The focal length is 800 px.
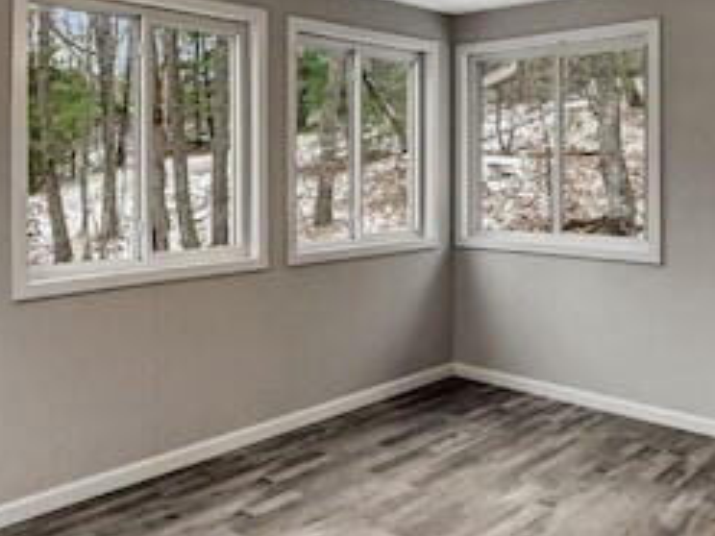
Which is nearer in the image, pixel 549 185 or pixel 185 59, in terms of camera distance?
pixel 185 59

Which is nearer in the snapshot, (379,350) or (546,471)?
(546,471)

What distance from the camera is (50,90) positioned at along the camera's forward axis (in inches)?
131

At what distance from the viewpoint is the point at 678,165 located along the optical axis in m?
4.52

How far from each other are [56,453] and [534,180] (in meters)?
3.29

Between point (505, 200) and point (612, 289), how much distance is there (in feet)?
3.03

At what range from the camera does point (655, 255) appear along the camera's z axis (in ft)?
15.3

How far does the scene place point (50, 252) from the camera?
11.2ft

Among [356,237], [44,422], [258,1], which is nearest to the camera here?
[44,422]

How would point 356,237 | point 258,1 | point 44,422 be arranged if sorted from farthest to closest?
point 356,237 > point 258,1 > point 44,422

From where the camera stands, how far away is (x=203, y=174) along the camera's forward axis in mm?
4059

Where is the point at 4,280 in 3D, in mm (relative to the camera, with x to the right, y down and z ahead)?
(-1431, 39, 3182)

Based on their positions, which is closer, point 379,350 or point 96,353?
point 96,353

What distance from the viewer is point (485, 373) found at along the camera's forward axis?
18.1 ft

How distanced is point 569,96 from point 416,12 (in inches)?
43.5

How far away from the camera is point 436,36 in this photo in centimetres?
526

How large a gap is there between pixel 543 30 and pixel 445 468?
269 centimetres

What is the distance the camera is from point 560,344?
5135mm

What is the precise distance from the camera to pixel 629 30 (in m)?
4.58

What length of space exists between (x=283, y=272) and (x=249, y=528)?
144cm

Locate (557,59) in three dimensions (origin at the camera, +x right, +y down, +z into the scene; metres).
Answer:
(1.25, -1.34, 4.98)

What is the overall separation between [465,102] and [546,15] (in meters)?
0.81

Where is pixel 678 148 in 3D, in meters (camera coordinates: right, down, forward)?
(1.76, -0.69, 4.51)
